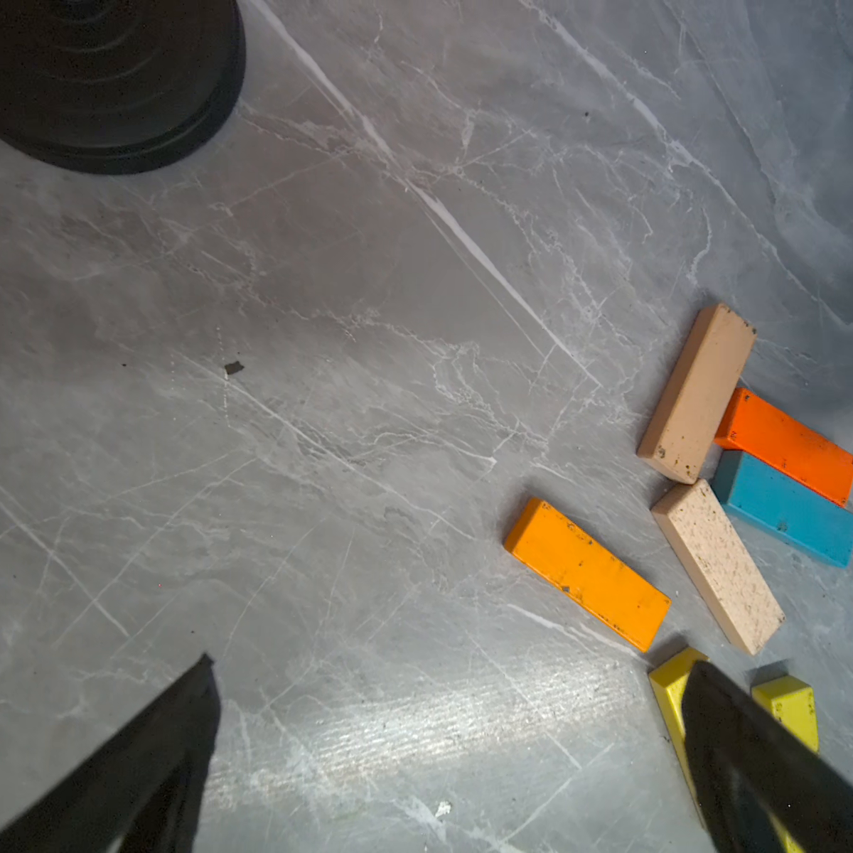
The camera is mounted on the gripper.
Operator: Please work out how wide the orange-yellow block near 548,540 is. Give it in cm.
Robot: 2.8 centimetres
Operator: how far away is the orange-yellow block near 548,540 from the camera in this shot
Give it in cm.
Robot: 22.3 centimetres
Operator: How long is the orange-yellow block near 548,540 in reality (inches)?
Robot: 3.5 inches
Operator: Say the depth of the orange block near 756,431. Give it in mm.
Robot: 256 millimetres
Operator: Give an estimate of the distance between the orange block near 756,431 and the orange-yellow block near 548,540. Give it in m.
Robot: 0.132 metres
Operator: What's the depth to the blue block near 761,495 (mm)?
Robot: 254 millimetres
